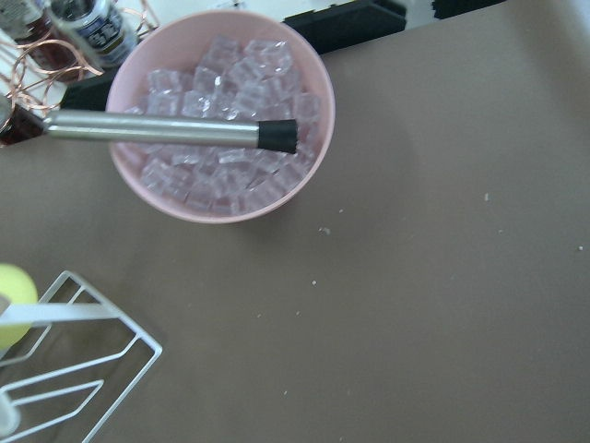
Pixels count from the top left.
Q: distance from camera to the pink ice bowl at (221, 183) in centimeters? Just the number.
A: 39.9
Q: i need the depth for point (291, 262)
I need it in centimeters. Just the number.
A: 43.6
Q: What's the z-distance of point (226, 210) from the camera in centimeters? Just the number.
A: 39.8
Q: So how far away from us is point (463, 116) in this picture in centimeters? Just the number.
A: 45.0
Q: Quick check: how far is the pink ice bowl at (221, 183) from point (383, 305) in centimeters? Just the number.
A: 19.6
